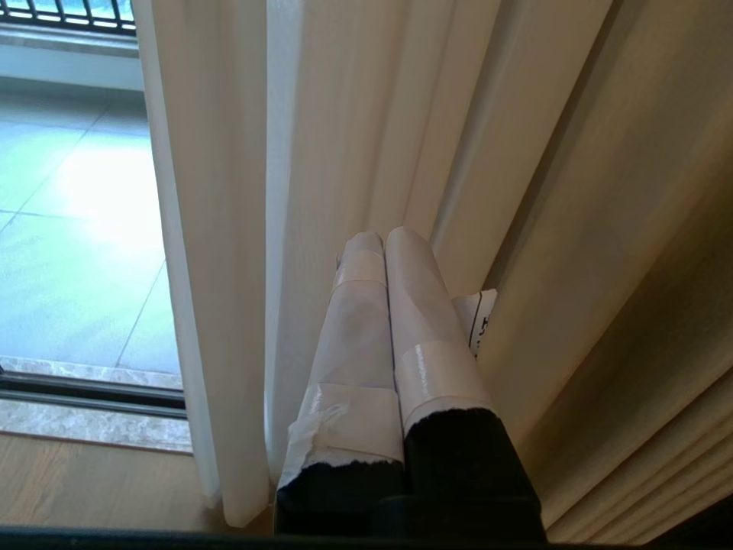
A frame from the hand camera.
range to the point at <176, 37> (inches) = 15.2
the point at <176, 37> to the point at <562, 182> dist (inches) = 14.9
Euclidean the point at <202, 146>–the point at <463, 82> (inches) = 10.0
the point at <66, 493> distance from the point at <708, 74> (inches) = 53.7
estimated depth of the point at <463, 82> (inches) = 17.7
